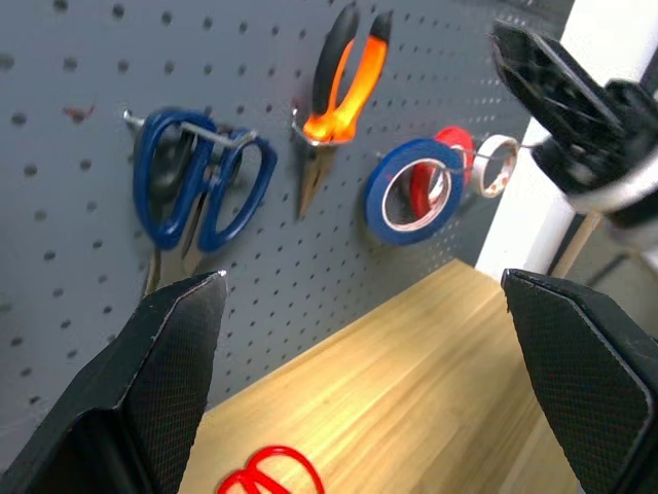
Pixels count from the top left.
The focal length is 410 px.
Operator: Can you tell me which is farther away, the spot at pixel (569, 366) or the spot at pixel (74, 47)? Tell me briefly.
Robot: Probably the spot at pixel (74, 47).
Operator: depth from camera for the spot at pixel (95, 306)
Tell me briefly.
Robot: It's roughly 247 mm from the lens.
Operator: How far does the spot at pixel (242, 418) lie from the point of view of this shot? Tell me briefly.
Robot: Depth: 381 mm.
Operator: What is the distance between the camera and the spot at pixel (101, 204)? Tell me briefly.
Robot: The camera is 222 mm from the spot at pixel (101, 204).
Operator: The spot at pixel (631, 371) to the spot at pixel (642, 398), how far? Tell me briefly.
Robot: They're about 4 mm apart.
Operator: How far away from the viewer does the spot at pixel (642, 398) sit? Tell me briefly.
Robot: Roughly 58 mm.
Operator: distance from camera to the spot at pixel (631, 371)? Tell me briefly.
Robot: Depth: 62 mm.
